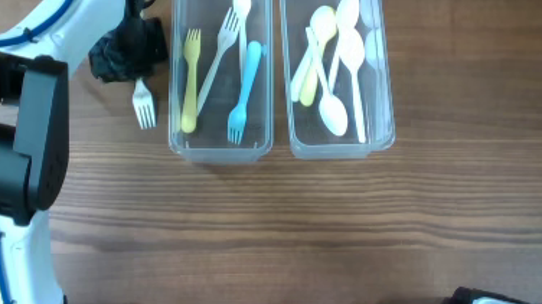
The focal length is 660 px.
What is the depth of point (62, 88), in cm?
50.8
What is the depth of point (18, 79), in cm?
52.9
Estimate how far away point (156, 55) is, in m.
0.842
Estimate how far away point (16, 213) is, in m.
0.529
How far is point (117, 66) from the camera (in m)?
0.838
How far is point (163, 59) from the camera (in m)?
0.839
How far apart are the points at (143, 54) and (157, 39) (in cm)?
3.0
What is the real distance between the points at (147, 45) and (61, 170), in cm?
32.2
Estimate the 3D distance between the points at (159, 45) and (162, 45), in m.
0.004
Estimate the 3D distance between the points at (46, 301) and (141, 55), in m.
0.320
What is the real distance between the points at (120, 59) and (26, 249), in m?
0.308
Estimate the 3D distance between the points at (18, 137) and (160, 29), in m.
0.380
